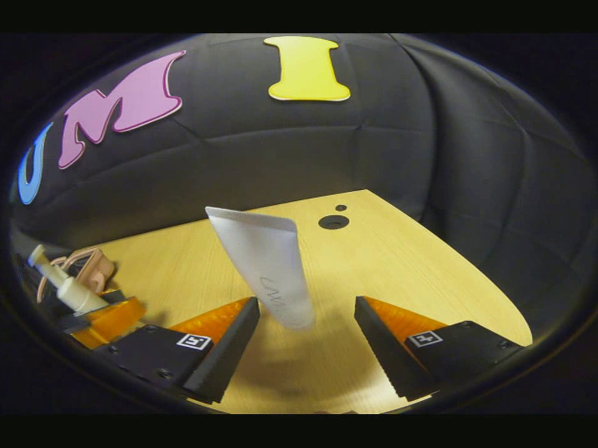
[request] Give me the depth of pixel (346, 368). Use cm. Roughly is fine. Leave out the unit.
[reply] 10
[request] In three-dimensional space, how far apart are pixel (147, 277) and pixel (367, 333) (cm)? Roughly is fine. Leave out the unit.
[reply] 33
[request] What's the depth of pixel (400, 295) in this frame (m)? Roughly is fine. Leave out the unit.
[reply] 0.17
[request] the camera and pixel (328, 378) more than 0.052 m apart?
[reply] yes
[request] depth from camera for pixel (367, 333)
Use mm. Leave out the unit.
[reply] 101
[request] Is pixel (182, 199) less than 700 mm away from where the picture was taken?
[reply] yes
